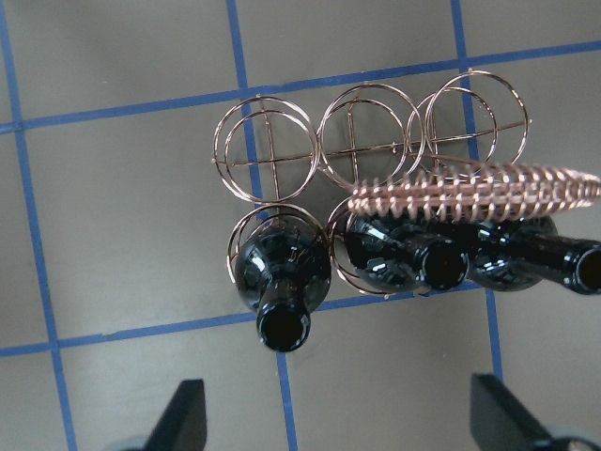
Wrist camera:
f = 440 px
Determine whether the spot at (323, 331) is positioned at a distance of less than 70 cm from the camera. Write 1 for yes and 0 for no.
1
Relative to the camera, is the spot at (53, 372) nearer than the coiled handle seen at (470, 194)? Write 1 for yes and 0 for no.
0
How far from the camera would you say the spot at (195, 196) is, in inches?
The depth is 18.5 in.
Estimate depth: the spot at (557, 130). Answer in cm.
Approximately 47.2 cm.
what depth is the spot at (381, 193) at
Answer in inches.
The camera is 6.1 in from the spot at (381, 193).
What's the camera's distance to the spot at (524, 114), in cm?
46.7 cm from the camera.
